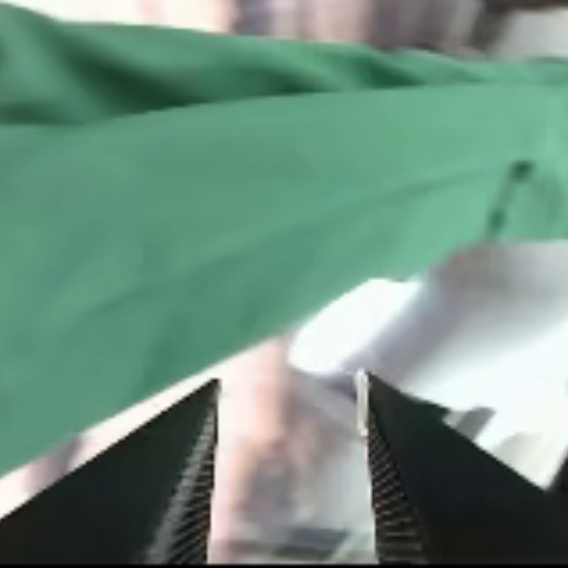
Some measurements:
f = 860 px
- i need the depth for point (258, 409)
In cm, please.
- 44 cm.
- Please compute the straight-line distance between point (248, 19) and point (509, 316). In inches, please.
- I get 16 in.
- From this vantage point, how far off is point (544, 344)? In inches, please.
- Approximately 31 in.
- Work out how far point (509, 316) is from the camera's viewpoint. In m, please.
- Point (509, 316) sits about 0.70 m away.
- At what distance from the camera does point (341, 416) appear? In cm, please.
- Maybe 51 cm.
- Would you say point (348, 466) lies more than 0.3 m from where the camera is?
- Yes.
